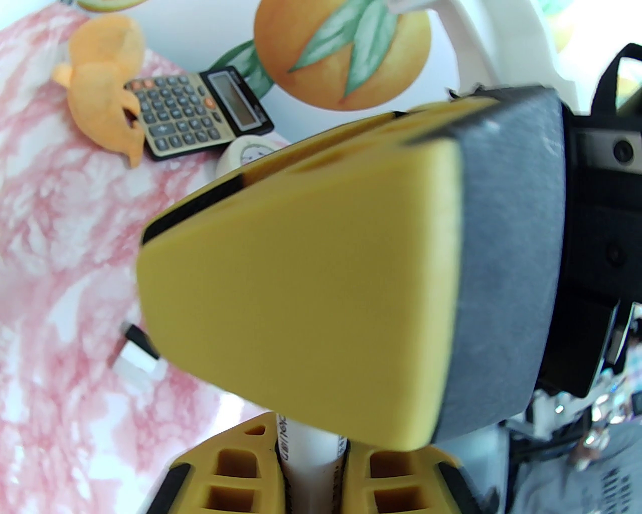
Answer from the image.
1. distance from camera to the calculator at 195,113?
39.6 cm
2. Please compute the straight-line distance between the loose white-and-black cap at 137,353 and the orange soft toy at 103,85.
27.8 cm
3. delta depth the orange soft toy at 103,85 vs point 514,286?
23.4 cm
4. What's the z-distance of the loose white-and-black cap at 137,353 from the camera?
24.8 cm
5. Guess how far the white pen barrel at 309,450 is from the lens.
5.9 cm
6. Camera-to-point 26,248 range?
21.6 cm
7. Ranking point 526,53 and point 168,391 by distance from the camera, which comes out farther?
point 168,391
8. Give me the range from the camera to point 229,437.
7.2 cm
